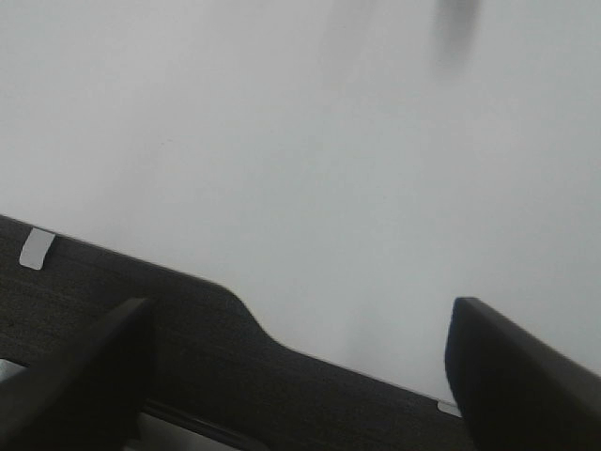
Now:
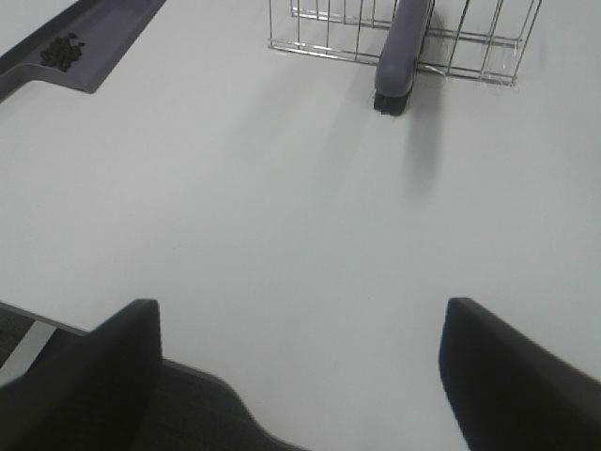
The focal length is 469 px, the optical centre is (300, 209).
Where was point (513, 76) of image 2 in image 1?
out of view
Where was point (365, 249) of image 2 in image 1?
[381, 144]
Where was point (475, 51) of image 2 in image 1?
out of view
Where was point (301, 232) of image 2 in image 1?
[308, 125]
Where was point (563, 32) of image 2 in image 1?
out of view
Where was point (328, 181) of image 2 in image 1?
[340, 59]
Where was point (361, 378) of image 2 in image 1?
[370, 288]
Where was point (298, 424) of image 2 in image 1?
[304, 334]
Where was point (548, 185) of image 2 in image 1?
out of view
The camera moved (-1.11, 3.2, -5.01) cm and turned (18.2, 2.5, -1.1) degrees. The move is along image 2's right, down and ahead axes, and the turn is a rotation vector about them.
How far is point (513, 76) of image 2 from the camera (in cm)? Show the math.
In image 1: out of view, so can't triangulate
Estimated depth: about 55.2 cm
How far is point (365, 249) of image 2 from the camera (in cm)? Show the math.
In image 1: (381, 144)
Lens distortion: small
Corrected for the turn = (381, 144) rotated by (-18.2, -2.5, 1.1) degrees = (360, 296)
Parallax in y = 296 - 249 = 47 px
Pixels from centre = 296 - 209 = 87 px
Depth = (focal length * move down - pixels from centre * move ahead) / parallax = (469 * 3.2 - 87 * (-5.01)) / 47 = (1500.8 - (-435.87)) / 47 = 1936.67 / 47 = 41.2 cm
